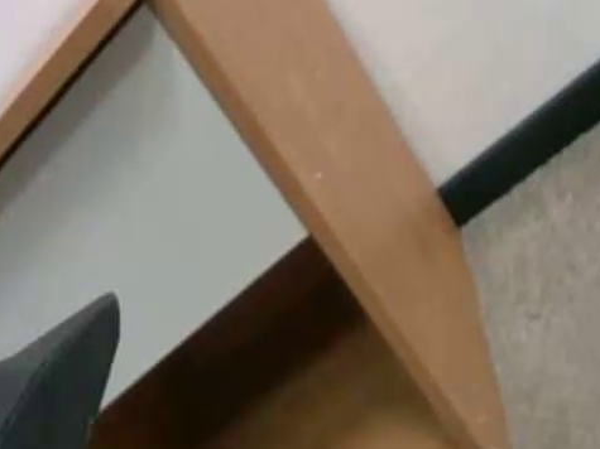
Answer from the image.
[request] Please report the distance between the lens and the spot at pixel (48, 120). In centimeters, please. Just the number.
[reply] 37
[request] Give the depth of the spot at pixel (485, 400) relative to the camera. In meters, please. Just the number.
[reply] 0.56
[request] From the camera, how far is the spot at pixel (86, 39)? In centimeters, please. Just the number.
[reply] 33
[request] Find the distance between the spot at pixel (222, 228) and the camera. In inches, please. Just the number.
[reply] 16
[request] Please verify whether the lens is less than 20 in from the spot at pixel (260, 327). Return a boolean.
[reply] False
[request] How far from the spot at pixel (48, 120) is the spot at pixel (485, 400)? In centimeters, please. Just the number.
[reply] 41
